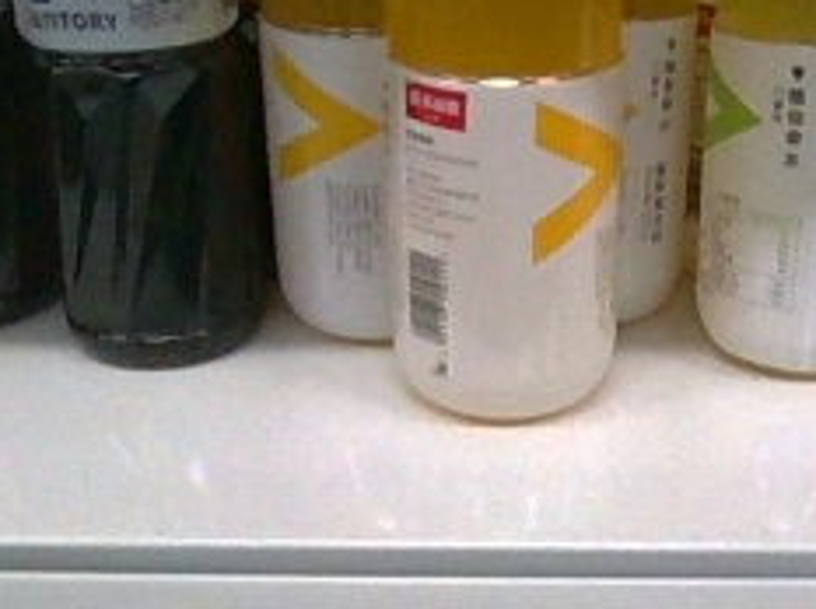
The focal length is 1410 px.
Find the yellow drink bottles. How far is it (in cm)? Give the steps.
Pixel: (499, 71)
Opposite edges: (393, 64), (621, 64)
Apparent span = 621 - 393 = 228 px
True span: about 5.9 cm
Depth = focal length * true span / apparent span = 1410 * 5.9 / 228 = 36.5 cm
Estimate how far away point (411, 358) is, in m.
0.403
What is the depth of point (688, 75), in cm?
42.0
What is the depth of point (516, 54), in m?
0.349
